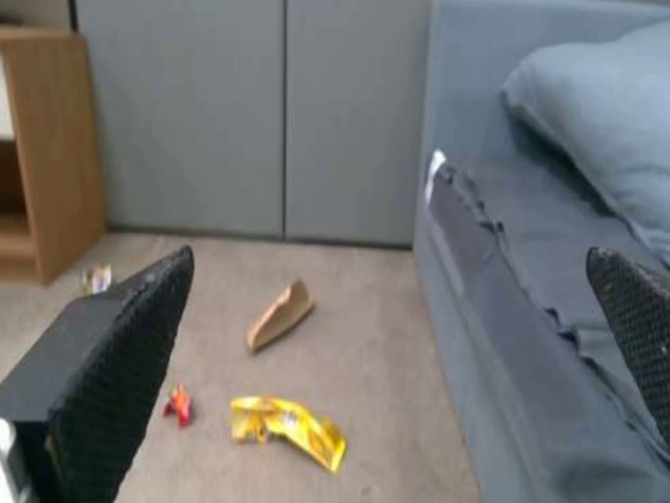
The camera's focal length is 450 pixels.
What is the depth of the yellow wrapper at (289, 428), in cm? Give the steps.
Real span ≈ 19.3 cm
Endpoints: (231, 409), (346, 448)
Span in the image = √((346 − 231)² + (448 − 409)²) = 121 px
Distance = focal length × real span / span in the image = 450 × 19.3 / 121 = 71.8 cm
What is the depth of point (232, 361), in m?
0.894
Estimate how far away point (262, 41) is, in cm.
122.2
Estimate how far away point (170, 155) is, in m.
1.307
